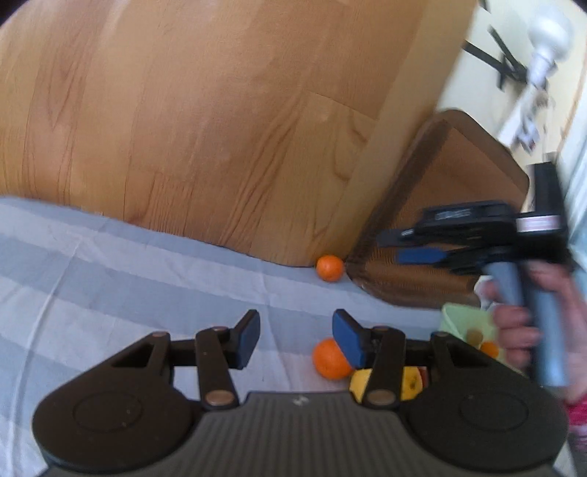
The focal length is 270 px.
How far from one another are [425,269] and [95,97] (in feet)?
1.941

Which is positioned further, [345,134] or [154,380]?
[345,134]

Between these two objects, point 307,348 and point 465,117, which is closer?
point 307,348

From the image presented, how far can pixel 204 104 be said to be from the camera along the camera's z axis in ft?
0.827

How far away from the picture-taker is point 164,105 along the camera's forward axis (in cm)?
24.2

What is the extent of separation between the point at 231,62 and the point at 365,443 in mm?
318

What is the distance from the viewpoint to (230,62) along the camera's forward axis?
0.233m

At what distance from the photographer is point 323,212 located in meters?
0.353

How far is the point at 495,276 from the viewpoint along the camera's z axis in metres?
0.210

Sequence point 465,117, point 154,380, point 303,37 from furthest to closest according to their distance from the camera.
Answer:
point 465,117 > point 303,37 > point 154,380

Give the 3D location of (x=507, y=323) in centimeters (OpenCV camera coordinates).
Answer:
(18.2, 6.2, 18.4)

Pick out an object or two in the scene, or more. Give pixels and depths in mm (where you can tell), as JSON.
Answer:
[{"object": "small orange", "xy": [330, 268], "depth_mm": 375}, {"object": "yellow lemon", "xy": [407, 382]}, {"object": "wooden board", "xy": [202, 128], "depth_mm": 267}]

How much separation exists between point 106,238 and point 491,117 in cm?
59.5

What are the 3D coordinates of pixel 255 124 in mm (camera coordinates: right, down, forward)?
(-50, -141, 276)

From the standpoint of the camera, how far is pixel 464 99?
316 mm

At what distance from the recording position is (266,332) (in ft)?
0.836

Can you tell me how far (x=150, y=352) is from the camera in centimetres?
7.9

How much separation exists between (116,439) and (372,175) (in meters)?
0.366
